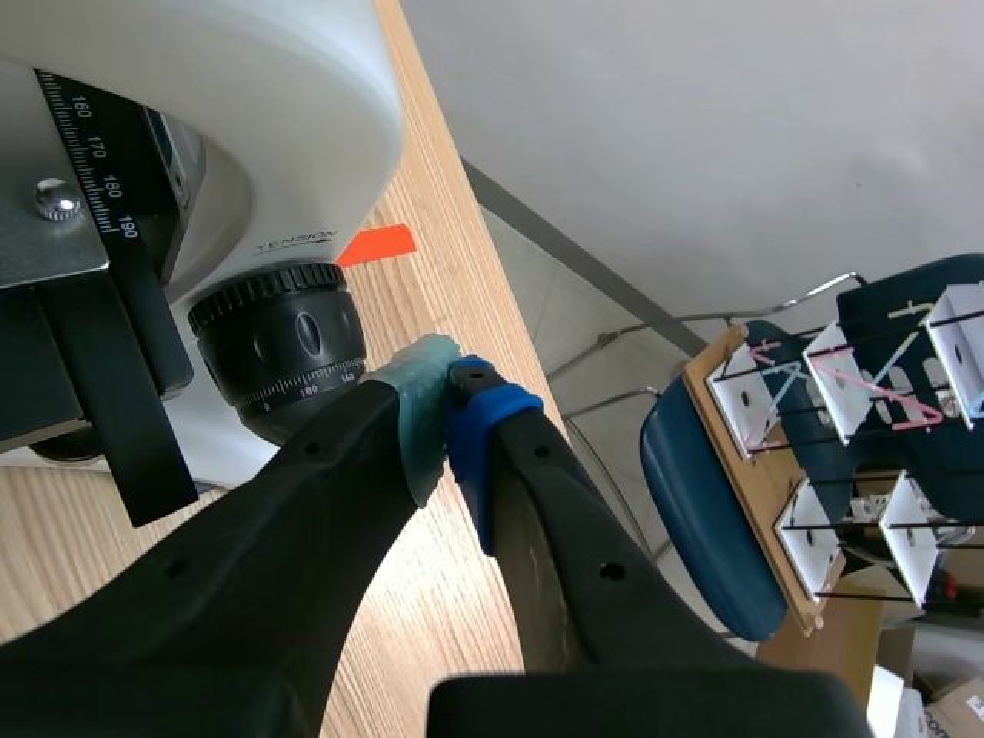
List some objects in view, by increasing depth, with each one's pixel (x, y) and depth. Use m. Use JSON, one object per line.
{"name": "white microscope", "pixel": [183, 183], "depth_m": 0.152}
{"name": "orange tape strip", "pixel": [385, 242], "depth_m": 0.395}
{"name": "blue chair", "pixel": [698, 508], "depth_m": 0.970}
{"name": "blue chair", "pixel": [863, 311], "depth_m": 0.983}
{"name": "blue chair", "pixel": [817, 460], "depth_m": 1.152}
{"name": "cardboard box", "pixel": [846, 644], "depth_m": 1.526}
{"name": "cardboard box", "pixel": [895, 648], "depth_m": 1.646}

